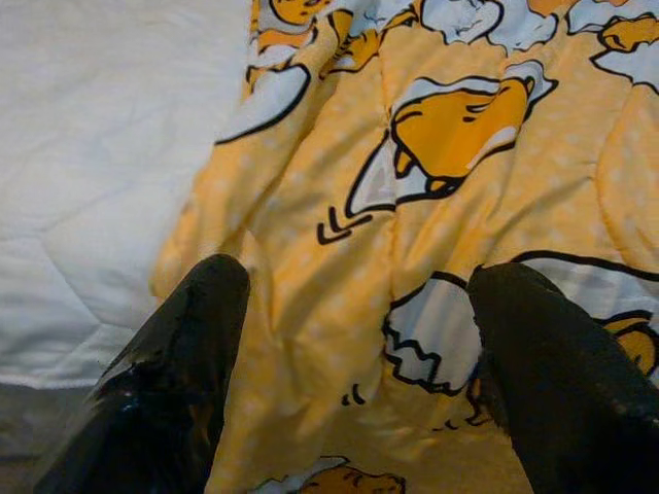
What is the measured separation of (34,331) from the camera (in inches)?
13.03

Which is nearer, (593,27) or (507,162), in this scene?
(507,162)

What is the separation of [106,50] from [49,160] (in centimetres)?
22.7

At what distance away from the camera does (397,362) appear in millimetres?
314

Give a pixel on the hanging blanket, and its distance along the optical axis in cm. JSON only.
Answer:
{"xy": [412, 206], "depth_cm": 29.6}

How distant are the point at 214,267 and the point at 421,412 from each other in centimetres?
31.2

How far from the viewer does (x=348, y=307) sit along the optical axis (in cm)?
29.6

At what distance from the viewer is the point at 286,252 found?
30.1cm

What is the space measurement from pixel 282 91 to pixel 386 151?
9.7 cm

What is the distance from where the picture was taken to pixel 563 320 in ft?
0.240

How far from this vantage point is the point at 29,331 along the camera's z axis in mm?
331

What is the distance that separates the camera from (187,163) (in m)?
0.372

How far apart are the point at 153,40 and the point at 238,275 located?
565 mm

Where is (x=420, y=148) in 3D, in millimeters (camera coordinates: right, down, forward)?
(73, -75, 328)

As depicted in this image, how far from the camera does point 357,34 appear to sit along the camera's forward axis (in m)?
0.486

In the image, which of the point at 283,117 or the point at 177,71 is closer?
the point at 283,117

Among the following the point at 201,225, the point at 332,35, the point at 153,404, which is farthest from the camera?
the point at 332,35

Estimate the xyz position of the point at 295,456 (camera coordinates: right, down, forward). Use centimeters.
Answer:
(-3.0, 19.2, 37.1)
